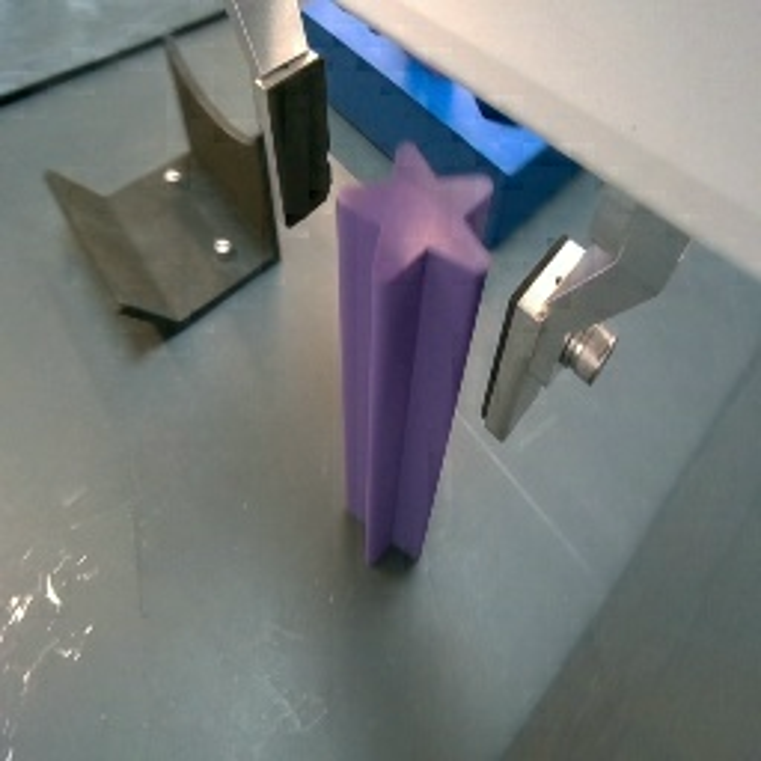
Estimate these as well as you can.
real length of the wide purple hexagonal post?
148 millimetres end to end.
